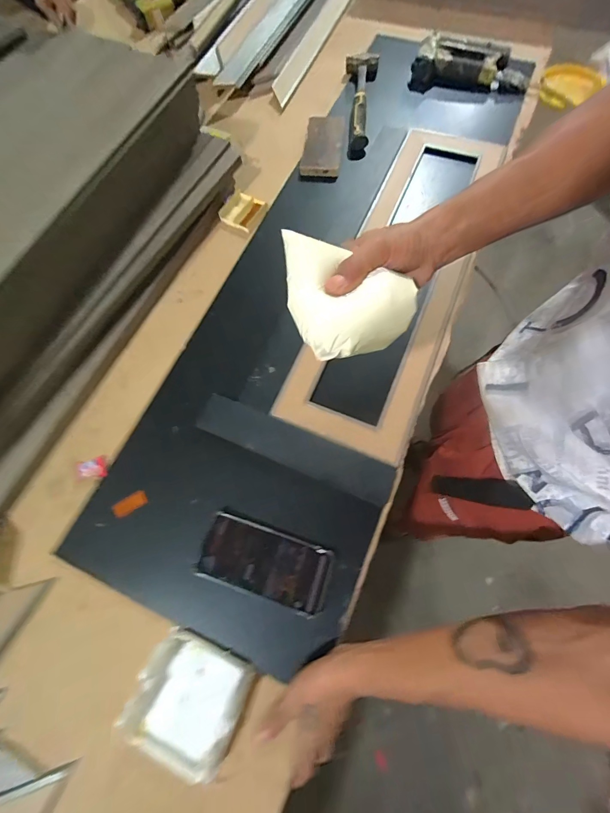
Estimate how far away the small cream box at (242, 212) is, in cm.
64.4
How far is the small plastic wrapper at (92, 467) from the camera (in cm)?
48.5
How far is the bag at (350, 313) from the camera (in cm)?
30.2
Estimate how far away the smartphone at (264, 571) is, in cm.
42.1
